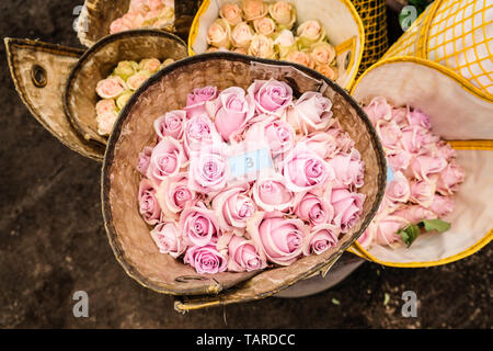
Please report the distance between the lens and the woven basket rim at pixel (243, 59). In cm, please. 50.7 cm
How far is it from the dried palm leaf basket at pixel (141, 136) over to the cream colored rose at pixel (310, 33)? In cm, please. 27.8 cm
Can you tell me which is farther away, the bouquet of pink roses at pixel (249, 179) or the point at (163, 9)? the point at (163, 9)
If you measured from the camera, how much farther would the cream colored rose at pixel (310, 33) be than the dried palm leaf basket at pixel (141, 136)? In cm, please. 12.0 cm
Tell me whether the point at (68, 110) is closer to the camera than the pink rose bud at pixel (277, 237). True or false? false
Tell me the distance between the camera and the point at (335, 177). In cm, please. 51.0 cm
